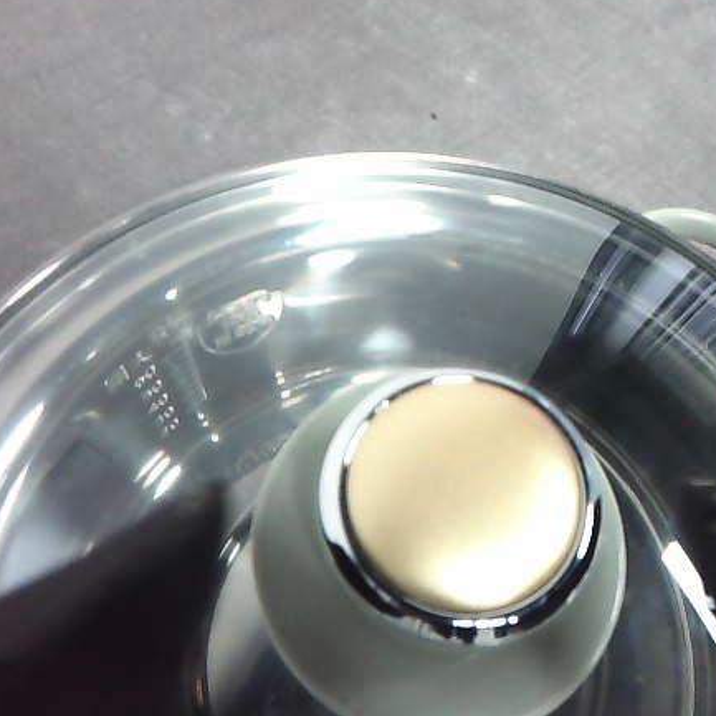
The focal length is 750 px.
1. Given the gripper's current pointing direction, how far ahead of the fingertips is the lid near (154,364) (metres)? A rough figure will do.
~0.08m
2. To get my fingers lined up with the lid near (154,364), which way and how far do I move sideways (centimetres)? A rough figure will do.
8cm left
